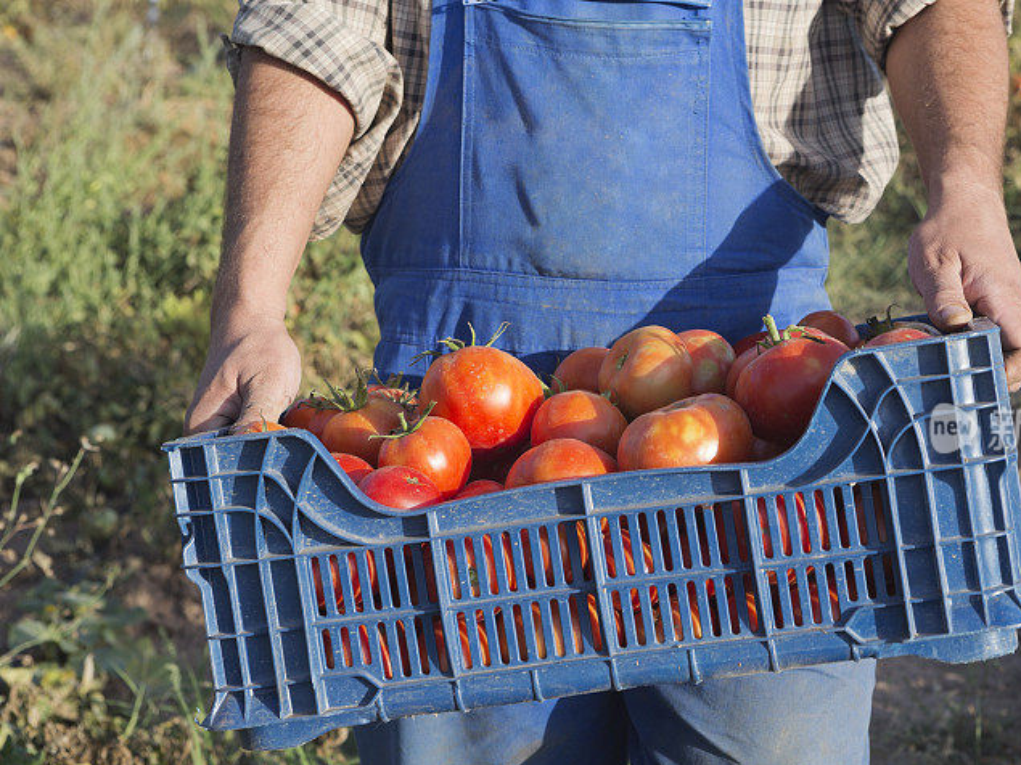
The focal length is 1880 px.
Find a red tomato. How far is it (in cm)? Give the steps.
Pixel: (687, 434)
Edge pixels: (618, 447), (750, 423)
Size in pixels = sqrt((750 - 618)^2 + (447 - 423)^2) = 134 px
Real size: about 8.5 cm
Depth = focal length * real size / size in pixels = 1880 * 8.5 / 134 = 119.3 cm
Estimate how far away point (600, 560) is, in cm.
112.9
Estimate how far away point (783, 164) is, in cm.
145.6
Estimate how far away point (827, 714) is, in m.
1.322
